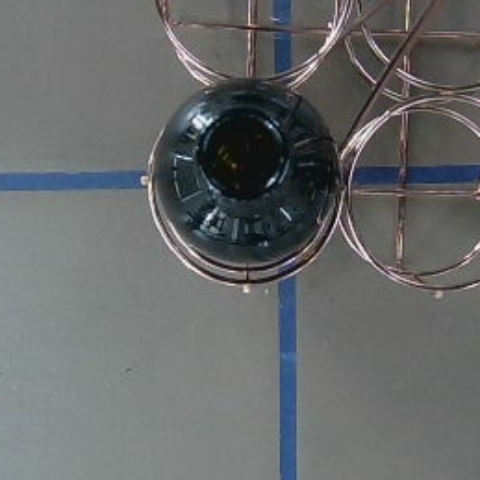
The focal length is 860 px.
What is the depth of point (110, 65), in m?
0.48
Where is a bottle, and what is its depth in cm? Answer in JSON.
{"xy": [245, 180], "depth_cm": 23.4}
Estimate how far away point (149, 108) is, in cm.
48.1
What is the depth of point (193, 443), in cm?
50.2
